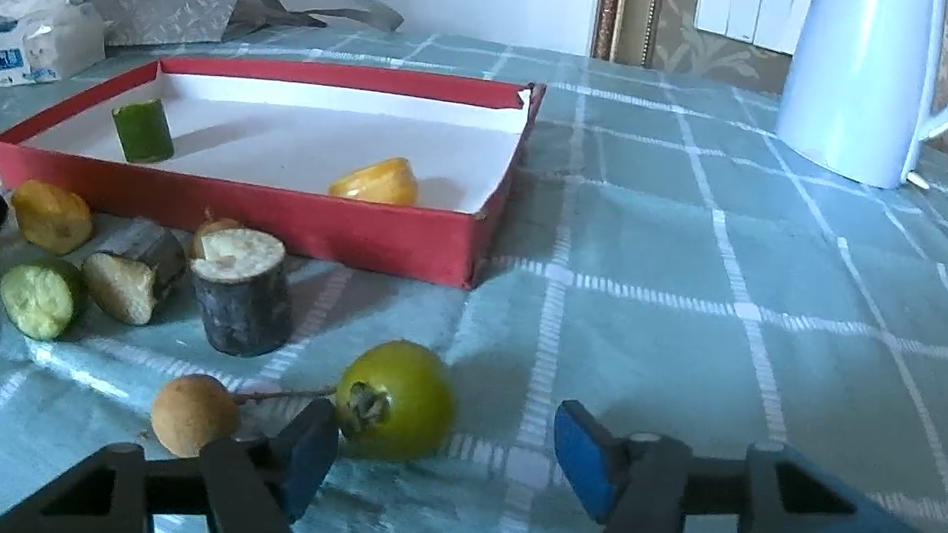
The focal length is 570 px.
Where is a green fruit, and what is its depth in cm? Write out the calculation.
Position in the image: (395, 396)
Opposite edges: (378, 346), (410, 460)
Size in pixels = √((410 - 378)² + (460 - 346)²) = 118 px
Real size ≈ 3.0 cm
Distance = focal length × real size / size in pixels = 570 × 3.0 / 118 = 14.5 cm
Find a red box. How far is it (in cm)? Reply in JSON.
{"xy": [463, 130], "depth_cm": 37.7}
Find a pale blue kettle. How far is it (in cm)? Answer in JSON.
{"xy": [858, 112], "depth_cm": 39.3}
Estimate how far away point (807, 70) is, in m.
0.429
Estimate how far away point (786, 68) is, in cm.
65.4
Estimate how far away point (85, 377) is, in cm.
17.3
